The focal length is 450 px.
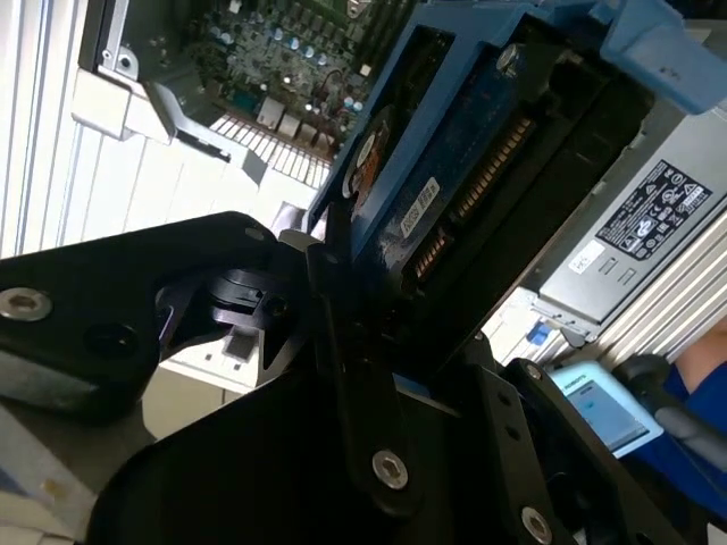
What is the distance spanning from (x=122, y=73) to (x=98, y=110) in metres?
0.03

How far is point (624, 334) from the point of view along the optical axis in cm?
58.2

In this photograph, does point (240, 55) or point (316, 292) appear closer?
point (316, 292)

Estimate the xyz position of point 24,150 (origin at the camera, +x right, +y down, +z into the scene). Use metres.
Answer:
(-0.342, -0.121, 0.451)

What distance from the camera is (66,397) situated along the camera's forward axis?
6.1 centimetres

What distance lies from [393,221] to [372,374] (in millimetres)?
51

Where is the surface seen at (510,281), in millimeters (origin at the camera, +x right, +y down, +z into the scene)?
(33, 2, 100)

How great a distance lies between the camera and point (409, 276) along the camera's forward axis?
0.11 m

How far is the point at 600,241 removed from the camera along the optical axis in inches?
12.88

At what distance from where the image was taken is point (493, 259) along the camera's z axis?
0.10 m

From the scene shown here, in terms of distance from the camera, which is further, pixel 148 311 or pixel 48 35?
pixel 48 35

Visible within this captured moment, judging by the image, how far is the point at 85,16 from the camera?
10.18 inches

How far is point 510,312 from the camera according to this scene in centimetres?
39.0

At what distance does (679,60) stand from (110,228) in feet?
1.77

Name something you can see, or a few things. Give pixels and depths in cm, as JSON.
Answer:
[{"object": "disk", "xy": [454, 149], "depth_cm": 10.6}]

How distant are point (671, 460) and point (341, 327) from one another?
42.24 inches

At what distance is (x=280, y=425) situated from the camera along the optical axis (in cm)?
7.5

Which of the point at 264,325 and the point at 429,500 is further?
the point at 264,325
